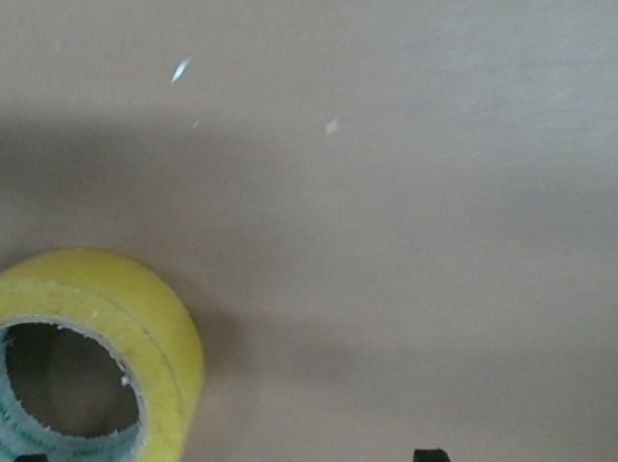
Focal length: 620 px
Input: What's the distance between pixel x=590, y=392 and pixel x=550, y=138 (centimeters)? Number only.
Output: 10.9
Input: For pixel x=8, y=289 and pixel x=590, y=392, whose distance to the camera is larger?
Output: pixel x=590, y=392
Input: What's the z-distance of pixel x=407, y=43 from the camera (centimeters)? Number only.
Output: 23.9
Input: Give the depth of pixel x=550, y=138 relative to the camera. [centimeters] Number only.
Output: 24.3
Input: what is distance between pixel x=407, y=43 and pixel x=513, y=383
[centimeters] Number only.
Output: 15.0
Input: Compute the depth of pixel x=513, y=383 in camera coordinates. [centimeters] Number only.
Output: 26.9
